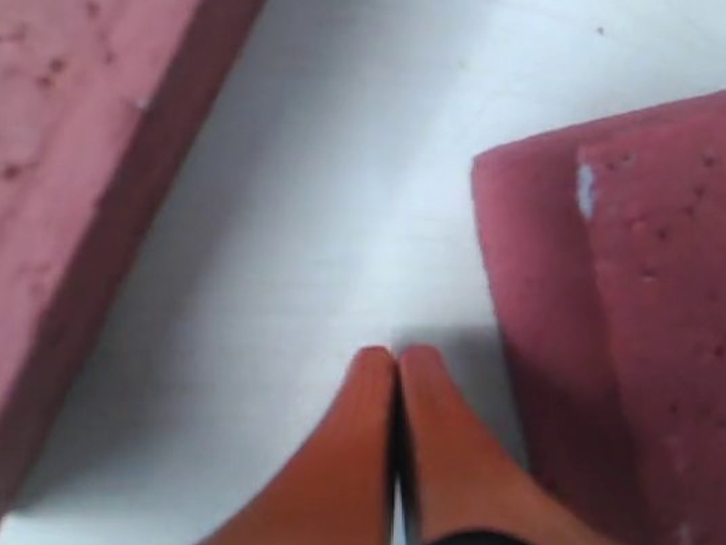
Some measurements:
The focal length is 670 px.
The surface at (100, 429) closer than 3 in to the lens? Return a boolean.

False

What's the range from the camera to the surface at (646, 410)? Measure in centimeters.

8.7 cm

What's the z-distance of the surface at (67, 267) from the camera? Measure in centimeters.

7.2 cm

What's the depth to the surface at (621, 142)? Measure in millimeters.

81 mm

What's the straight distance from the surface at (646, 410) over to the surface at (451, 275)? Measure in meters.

0.051 m

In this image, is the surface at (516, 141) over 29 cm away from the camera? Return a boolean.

False

